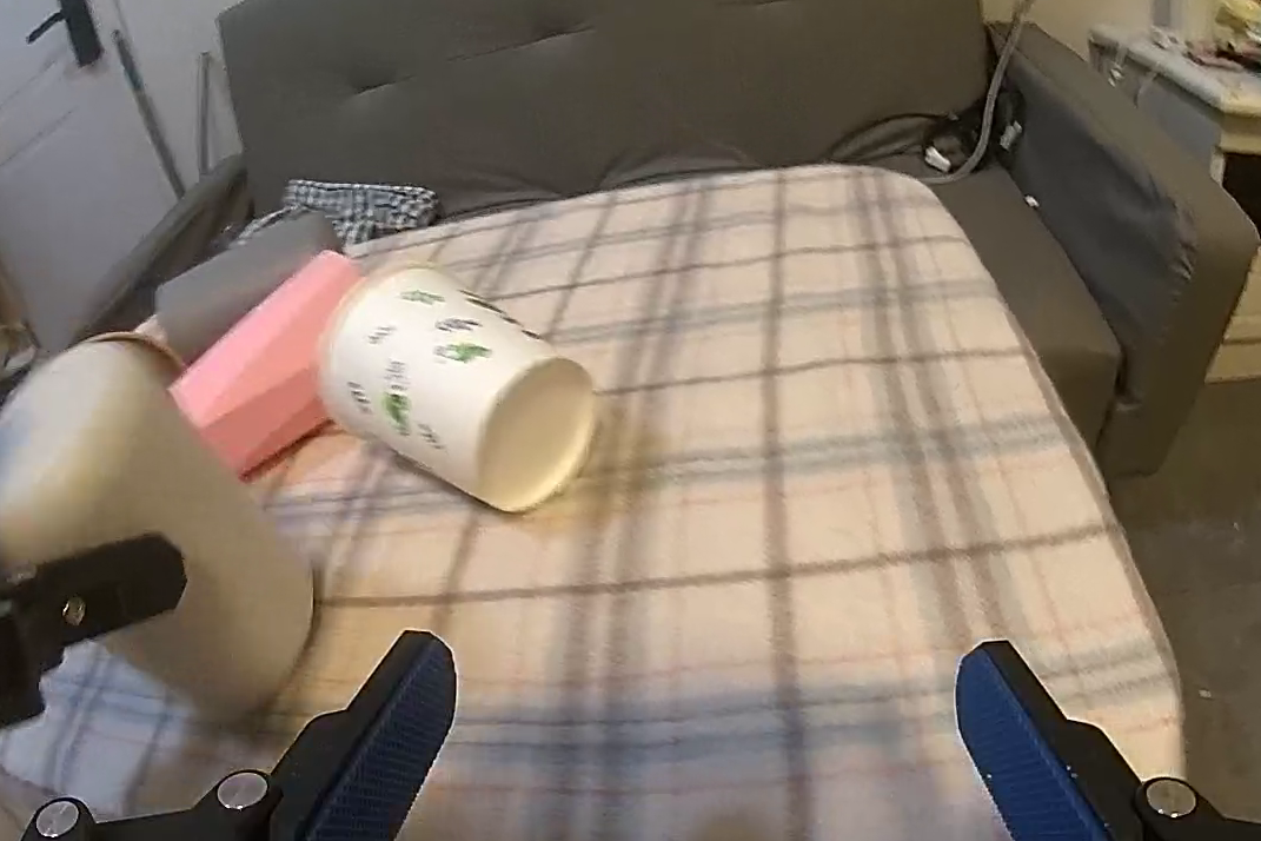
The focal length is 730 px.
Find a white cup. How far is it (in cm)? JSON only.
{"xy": [430, 370], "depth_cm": 21.0}
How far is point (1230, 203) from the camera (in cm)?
48.6
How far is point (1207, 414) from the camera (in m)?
0.878
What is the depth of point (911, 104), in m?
0.875
